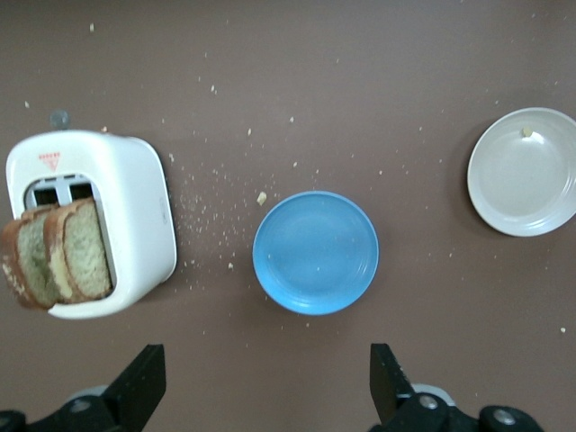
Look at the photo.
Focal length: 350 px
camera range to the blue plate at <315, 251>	56.7 centimetres.
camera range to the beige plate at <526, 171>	54.8 centimetres.
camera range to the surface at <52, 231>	33.4 centimetres.
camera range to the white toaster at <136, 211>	42.7 centimetres.
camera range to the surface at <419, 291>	58.4 centimetres.
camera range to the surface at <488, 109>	54.4 centimetres.
